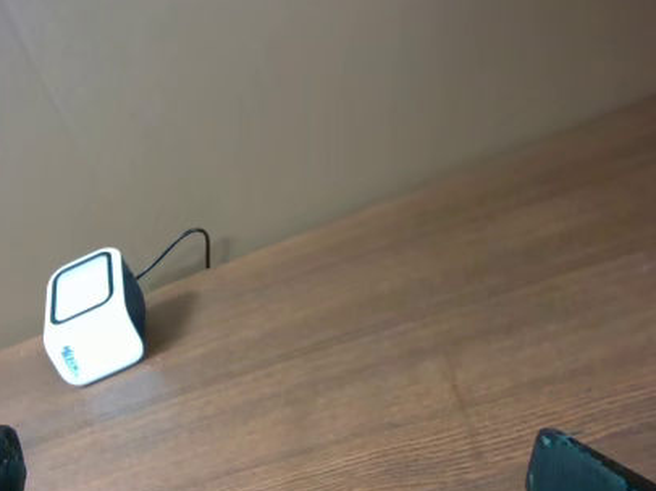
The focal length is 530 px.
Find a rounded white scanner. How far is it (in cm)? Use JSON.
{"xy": [96, 301], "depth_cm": 52.0}
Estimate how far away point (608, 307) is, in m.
0.338
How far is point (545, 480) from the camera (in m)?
0.089
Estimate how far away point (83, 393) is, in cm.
51.5
